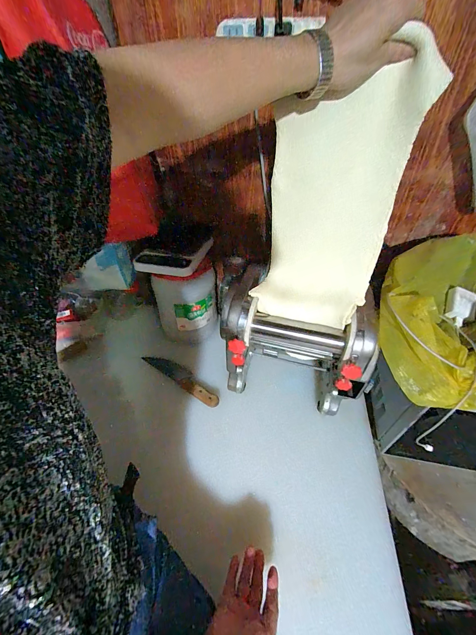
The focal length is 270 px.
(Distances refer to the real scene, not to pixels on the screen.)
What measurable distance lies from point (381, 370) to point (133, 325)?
28.48 inches

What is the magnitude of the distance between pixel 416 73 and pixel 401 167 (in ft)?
0.342

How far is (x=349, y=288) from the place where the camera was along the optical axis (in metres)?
0.510

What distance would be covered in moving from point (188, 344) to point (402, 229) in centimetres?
64.8

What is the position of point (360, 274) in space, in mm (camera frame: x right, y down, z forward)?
(223, -78, 502)

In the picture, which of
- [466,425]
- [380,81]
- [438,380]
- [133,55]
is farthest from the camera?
[466,425]

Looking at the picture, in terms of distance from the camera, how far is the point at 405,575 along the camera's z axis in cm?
66.9

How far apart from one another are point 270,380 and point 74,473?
0.602 m

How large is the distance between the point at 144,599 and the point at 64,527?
235 mm

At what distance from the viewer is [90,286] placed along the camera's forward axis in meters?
0.679

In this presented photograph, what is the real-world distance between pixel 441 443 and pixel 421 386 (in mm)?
288

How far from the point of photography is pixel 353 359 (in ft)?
1.618

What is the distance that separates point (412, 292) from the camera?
1.634ft

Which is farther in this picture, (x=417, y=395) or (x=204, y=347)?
(x=204, y=347)

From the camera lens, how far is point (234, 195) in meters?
0.680

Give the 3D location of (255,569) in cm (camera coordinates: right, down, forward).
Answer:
(2.8, 39.3, 42.8)

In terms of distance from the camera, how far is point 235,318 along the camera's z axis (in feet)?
1.736

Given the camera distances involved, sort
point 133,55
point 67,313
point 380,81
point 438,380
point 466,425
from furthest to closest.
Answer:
point 67,313 → point 466,425 → point 438,380 → point 380,81 → point 133,55

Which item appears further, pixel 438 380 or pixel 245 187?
pixel 245 187

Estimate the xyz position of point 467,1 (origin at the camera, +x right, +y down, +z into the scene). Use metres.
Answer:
(0.358, -0.491, 0.427)

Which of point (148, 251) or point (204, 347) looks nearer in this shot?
point (148, 251)

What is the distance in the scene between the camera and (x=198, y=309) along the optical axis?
0.744 metres

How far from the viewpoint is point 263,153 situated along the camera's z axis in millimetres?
581
